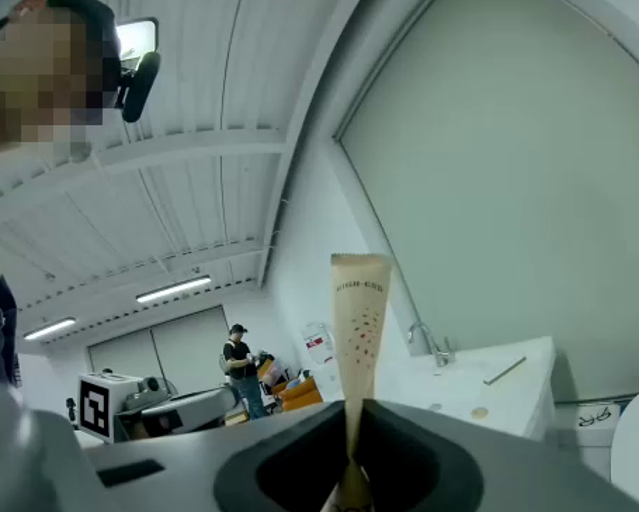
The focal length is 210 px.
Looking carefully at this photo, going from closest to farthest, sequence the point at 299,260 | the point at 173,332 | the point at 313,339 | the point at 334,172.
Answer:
the point at 334,172 < the point at 313,339 < the point at 299,260 < the point at 173,332

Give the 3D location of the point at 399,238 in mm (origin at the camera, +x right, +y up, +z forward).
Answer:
(491, 118, 1256)

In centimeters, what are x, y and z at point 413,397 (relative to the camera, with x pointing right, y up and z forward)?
(48.2, -74.8, 89.4)

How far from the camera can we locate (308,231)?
6.878 ft

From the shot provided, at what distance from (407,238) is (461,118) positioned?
2.278 feet

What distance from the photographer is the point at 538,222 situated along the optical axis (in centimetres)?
54.8

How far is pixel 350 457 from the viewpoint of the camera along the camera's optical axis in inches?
3.11

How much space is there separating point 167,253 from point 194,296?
1.910 metres

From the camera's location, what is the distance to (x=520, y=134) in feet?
1.828

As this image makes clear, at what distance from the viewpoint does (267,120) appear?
5.605ft

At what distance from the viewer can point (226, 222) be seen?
2.725 m

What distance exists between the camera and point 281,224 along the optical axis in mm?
2809

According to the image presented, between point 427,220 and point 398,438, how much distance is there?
3.793 feet

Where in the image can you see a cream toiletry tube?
(360, 314)

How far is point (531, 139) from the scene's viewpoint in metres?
0.522

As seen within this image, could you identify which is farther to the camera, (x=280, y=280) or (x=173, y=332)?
(x=173, y=332)

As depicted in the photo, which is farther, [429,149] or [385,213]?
[385,213]

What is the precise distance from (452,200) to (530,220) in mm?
372
